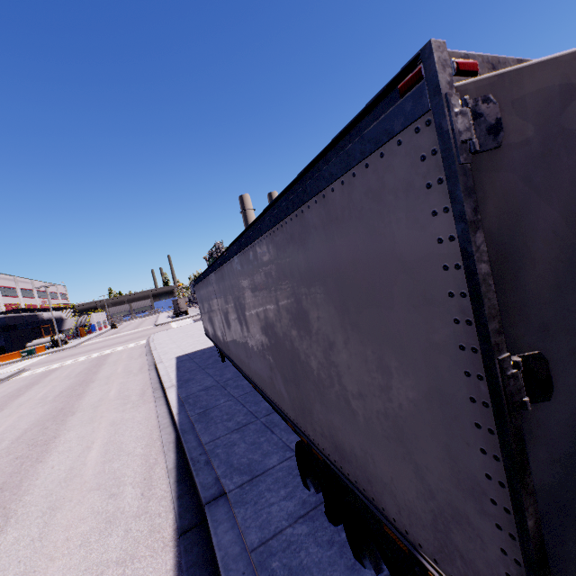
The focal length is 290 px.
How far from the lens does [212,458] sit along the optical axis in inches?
210

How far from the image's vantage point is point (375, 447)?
2.12m

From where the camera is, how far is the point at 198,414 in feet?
24.5

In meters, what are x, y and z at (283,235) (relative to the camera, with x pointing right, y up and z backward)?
(-0.04, 0.51, -2.78)

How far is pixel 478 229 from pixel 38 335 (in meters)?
80.4

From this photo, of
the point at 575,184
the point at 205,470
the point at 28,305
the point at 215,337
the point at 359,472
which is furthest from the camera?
the point at 28,305

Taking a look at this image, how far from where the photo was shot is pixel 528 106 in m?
1.12

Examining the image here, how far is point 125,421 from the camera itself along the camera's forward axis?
8852mm

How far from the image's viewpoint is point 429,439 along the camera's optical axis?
1.58m

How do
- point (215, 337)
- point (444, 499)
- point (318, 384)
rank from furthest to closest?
point (215, 337) → point (318, 384) → point (444, 499)

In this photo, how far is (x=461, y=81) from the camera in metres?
1.17

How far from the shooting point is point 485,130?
3.70 ft

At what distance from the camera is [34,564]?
4164 mm

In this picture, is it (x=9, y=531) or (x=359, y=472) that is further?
(x=9, y=531)

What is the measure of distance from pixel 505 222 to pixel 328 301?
4.26ft

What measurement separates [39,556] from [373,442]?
18.5 ft

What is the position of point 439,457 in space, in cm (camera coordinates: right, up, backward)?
(81, -91, -155)

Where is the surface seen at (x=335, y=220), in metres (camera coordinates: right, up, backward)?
(0.32, 0.46, -1.94)

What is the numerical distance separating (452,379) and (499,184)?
869mm

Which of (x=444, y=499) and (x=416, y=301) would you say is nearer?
(x=416, y=301)

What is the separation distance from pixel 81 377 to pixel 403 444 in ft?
69.9

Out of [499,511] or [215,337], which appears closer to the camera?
[499,511]

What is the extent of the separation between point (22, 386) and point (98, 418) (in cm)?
1503
